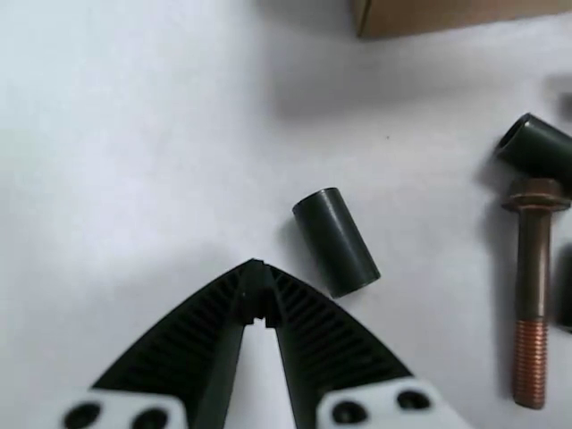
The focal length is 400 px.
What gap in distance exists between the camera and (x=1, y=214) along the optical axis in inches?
5.96

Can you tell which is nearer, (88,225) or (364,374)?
(364,374)

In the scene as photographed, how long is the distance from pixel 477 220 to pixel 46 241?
0.160 metres

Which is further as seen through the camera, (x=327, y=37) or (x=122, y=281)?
(x=327, y=37)

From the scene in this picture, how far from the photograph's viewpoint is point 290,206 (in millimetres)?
152

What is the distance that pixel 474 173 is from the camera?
155mm

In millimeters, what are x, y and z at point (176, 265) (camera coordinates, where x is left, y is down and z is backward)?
(40, 19, -147)

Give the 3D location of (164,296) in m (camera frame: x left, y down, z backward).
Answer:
(0.043, 0.030, -0.145)

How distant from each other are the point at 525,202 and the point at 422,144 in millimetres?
42

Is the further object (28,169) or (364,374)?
(28,169)

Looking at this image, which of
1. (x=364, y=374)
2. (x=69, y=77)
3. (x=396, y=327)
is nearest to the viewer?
(x=364, y=374)

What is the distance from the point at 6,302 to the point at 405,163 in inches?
6.10

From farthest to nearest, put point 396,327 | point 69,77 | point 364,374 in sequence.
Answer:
1. point 69,77
2. point 396,327
3. point 364,374

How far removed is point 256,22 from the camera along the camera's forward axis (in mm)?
170

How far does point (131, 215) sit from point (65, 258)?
0.091ft

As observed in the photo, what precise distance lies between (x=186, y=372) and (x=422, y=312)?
3.54 inches

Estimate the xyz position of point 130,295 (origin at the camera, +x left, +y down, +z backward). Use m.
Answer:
(0.056, 0.029, -0.145)

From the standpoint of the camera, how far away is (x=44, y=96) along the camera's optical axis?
0.162 meters

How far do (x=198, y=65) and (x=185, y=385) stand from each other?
0.416 ft

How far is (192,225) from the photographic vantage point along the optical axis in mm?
151

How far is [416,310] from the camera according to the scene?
0.144m

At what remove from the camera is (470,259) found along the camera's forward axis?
148 millimetres

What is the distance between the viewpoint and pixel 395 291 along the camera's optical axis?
14.5cm
